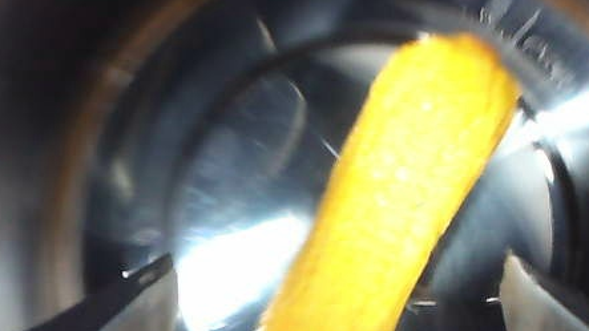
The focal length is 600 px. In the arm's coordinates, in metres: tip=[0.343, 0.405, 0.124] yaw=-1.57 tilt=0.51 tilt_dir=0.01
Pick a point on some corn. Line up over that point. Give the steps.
Corn: at (371, 250)
Going straight down, the gripper lands at: (340, 266)
Gap right in the picture ≈ 0.007 m
Gap up in the picture ≈ 0.004 m
Picture right, in the arm's axes = (cos(yaw), sin(yaw)) = (cos(-1.57), sin(-1.57)) = (0.001, -1.000)
Picture up, in the arm's axes = (-sin(yaw), cos(yaw)) = (1.000, 0.001)
Move = gap right · picture right + gap up · picture up = 0.007 · (0.001, -1.000) + 0.004 · (1.000, 0.001) = (0.004, -0.007) m
Goal = tip + move = (0.343, 0.405) + (0.004, -0.007) = (0.347, 0.398) m
Length of the move = √(0.004² + (-0.007)²) = 0.008 m
Lined up to begin with (within 0.02 m)? 0.008 < 0.02, so yes
